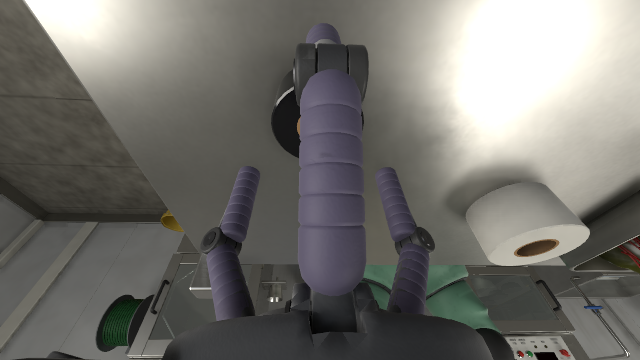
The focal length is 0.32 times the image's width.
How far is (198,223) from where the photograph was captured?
0.261 m

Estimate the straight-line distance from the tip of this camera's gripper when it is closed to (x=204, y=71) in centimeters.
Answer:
8.7

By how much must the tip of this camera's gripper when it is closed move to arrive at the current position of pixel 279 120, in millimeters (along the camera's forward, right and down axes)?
(3, -23, -15)

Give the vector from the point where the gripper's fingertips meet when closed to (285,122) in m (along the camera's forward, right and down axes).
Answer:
(0.004, -0.020, -0.014)

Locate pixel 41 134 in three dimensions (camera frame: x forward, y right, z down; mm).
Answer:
(1676, -2058, -336)

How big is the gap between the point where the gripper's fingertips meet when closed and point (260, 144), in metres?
0.071

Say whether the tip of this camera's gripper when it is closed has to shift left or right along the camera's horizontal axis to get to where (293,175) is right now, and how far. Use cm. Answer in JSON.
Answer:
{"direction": "left", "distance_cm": 2.4}

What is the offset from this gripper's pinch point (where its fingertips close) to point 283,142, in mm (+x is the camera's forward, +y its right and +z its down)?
(15, -23, -4)

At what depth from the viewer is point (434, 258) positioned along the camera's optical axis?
341mm

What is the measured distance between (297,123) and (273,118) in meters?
0.014

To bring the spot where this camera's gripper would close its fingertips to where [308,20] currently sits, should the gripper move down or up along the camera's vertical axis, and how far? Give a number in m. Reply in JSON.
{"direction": "up", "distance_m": 0.067}

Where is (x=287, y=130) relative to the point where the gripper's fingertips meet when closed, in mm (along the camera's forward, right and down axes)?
(8, -19, -11)

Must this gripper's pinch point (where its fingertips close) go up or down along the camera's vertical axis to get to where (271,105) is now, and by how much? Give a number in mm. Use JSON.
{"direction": "up", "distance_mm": 32}

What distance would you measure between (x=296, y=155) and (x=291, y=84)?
46 mm

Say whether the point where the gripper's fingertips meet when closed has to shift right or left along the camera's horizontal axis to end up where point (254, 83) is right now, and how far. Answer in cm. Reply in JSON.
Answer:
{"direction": "left", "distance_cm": 4.2}

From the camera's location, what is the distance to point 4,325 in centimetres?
166.8

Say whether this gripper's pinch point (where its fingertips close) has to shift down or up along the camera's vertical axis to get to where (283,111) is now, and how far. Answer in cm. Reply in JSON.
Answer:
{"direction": "up", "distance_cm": 1.9}

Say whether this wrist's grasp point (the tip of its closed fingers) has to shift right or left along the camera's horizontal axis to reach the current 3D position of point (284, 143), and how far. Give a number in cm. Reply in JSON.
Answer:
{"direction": "left", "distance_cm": 2.2}

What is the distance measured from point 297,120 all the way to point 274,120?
0.013 m

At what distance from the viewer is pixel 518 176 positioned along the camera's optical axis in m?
0.215
